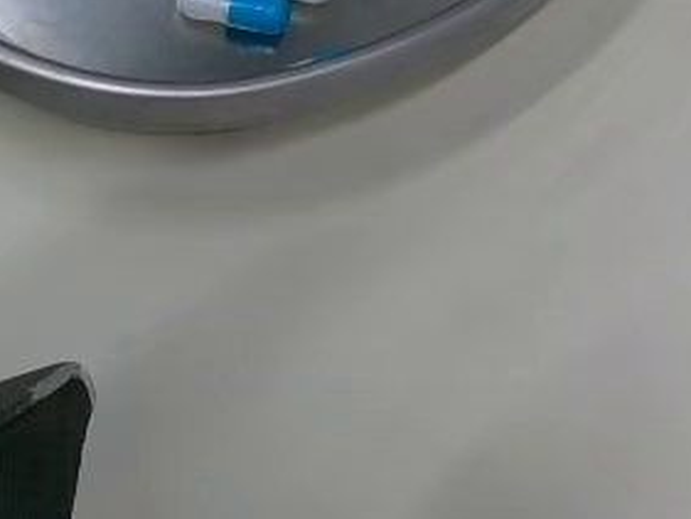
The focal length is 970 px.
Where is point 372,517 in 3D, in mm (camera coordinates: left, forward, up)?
(-4, 152, -42)

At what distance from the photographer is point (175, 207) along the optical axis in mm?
169

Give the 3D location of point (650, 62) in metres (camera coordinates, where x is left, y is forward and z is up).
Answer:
(-0.063, 0.200, 0.040)

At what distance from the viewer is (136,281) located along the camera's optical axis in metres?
0.163

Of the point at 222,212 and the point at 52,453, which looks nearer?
the point at 52,453

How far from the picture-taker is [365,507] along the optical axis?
5.99 inches

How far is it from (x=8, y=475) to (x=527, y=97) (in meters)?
0.140

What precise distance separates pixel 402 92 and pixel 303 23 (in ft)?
0.074

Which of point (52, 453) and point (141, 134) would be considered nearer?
point (52, 453)

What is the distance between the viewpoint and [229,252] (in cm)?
16.8

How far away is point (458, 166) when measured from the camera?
18.3 centimetres

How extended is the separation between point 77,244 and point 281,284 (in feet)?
0.116

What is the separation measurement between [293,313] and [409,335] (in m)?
0.021

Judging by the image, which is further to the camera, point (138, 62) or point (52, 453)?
point (138, 62)

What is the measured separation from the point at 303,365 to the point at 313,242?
23 mm

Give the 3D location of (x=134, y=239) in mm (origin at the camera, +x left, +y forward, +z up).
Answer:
(37, 165, 3)

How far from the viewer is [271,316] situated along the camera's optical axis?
0.541 ft

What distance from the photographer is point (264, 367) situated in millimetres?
161

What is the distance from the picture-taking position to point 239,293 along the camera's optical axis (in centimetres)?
16.6

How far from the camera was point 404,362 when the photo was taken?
0.545 ft
